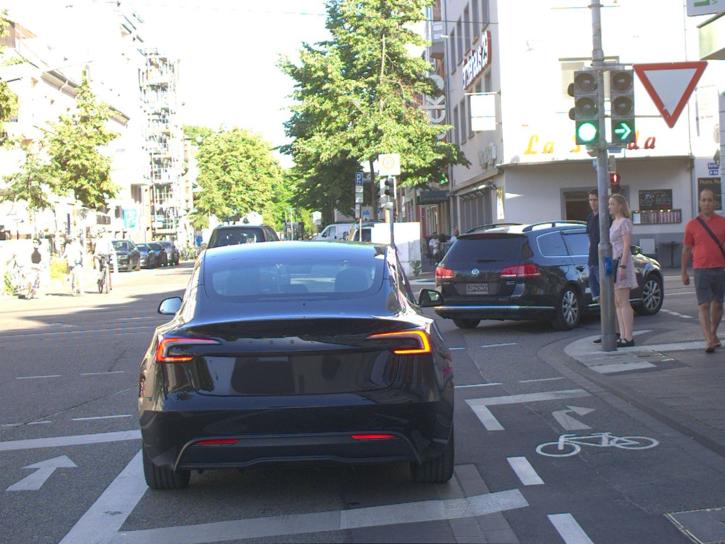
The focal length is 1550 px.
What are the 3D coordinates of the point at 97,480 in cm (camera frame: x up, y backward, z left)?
(-131, -982, 167)

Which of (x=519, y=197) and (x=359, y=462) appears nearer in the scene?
(x=359, y=462)

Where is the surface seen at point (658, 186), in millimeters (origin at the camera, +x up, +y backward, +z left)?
(2530, -46148, -8813)

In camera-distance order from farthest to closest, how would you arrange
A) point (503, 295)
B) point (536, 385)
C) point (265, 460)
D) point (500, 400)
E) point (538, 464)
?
point (503, 295) → point (536, 385) → point (500, 400) → point (538, 464) → point (265, 460)

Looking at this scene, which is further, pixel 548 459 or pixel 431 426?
pixel 548 459

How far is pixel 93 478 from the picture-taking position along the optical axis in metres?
9.99

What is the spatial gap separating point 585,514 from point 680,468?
137cm

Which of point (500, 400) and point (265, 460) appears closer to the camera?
point (265, 460)

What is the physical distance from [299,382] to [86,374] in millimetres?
9416

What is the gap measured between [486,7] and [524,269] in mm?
35185

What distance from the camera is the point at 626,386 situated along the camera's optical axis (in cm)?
1374

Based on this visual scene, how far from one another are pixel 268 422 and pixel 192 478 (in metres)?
0.50

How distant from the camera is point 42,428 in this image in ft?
41.5

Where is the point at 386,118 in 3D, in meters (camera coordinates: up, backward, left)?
(4.88, -49.63, -0.78)

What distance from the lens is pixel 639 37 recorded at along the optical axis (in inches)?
1812

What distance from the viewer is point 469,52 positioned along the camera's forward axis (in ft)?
202

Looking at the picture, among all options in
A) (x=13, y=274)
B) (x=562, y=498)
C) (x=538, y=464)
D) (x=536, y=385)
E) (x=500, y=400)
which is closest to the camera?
(x=562, y=498)

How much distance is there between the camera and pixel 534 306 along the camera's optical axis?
20.2 meters

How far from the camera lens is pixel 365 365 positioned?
27.1 ft

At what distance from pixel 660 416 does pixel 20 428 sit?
5.14m

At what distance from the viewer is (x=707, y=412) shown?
1142 centimetres

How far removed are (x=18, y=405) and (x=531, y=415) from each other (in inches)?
195

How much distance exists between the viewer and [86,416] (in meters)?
13.3
